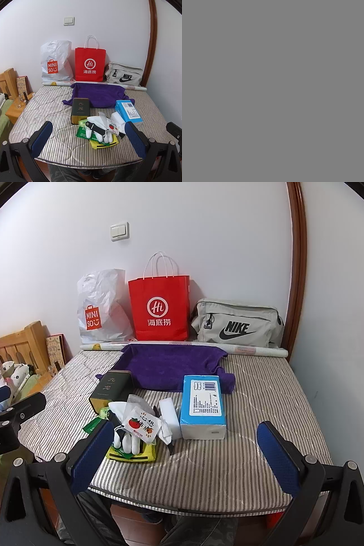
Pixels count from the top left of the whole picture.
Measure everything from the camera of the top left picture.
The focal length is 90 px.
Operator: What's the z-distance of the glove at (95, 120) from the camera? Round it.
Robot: 31 cm or so.
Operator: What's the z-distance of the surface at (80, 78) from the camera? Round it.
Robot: 69 cm or so.
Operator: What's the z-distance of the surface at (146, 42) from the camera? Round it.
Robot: 64 cm or so.
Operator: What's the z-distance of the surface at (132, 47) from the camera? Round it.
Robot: 68 cm or so.
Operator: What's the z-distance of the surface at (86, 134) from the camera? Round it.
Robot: 27 cm or so.
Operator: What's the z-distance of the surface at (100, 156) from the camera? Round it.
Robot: 24 cm or so.
